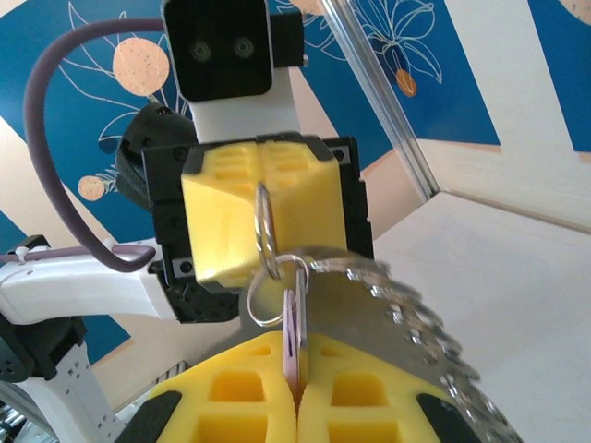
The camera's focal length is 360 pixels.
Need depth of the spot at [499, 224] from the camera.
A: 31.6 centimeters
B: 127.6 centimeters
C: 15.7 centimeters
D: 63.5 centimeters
D
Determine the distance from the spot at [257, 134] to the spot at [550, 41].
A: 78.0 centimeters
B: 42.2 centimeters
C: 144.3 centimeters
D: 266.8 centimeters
B
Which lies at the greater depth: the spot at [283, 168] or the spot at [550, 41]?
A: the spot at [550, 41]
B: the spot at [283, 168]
A
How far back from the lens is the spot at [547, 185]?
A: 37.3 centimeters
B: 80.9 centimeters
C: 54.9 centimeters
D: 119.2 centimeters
C
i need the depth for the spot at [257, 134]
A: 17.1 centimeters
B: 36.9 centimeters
A
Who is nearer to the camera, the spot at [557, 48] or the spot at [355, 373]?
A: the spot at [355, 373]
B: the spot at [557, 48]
A
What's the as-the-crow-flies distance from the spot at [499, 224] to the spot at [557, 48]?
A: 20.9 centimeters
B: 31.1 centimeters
B
